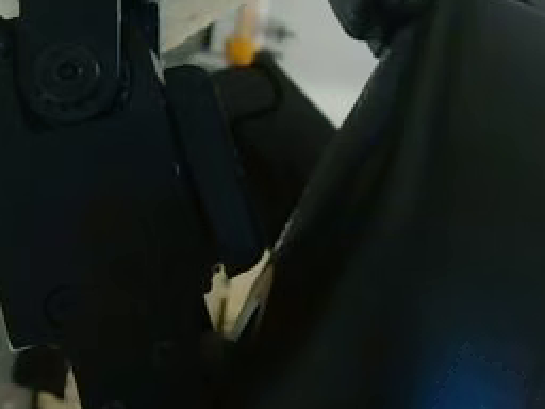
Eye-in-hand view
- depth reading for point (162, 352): 76 mm
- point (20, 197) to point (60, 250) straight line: 8 mm
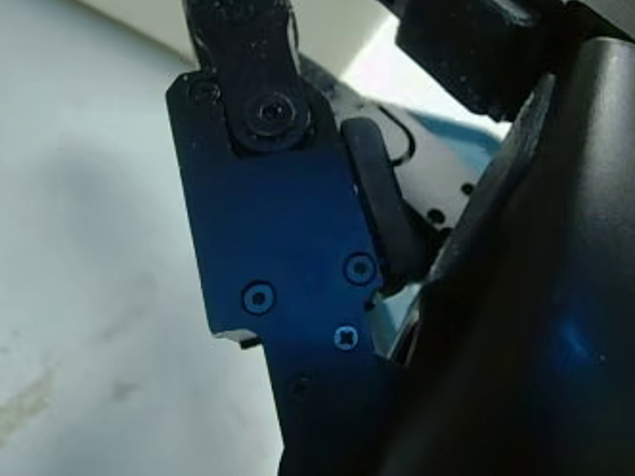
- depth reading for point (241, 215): 78 mm
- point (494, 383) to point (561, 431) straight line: 7 mm
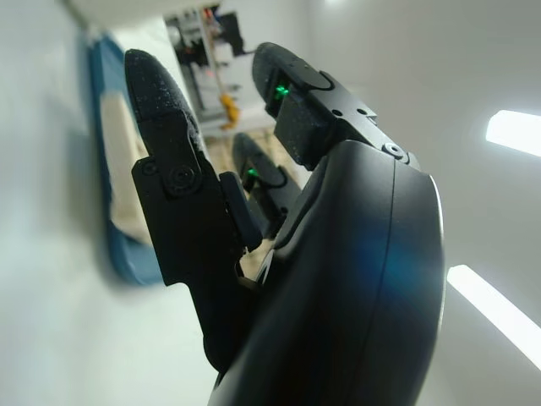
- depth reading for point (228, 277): 71 mm
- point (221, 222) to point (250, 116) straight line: 4306 mm
